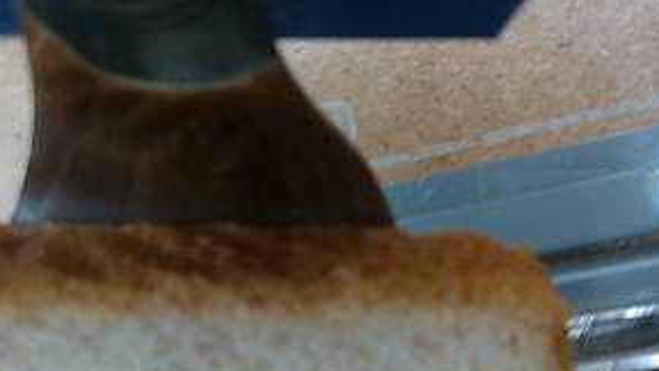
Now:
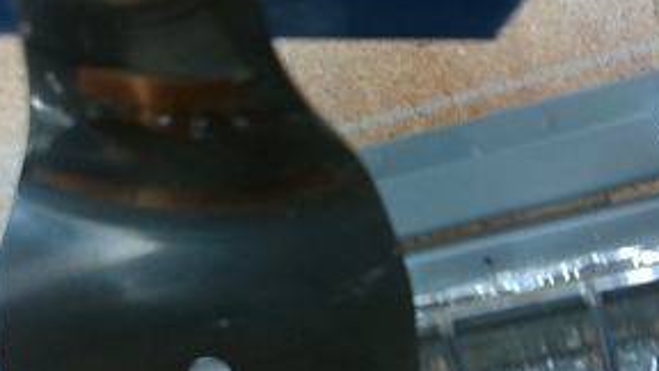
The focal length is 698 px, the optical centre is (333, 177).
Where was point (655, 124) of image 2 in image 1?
out of view
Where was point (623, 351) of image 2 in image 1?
out of view
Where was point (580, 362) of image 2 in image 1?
out of view
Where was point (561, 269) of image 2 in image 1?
out of view
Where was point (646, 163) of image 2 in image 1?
out of view
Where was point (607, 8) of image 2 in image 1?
out of view
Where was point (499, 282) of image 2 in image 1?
out of view
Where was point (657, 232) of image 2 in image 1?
out of view
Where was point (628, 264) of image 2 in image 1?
out of view
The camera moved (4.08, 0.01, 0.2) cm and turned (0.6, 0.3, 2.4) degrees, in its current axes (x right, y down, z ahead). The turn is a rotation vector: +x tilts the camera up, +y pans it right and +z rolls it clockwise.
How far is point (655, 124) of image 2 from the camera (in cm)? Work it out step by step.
In image 1: out of view, so can't triangulate
Depth ≈ 14.6 cm
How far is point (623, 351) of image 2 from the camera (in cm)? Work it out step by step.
In image 1: out of view, so can't triangulate
Depth ≈ 14.5 cm
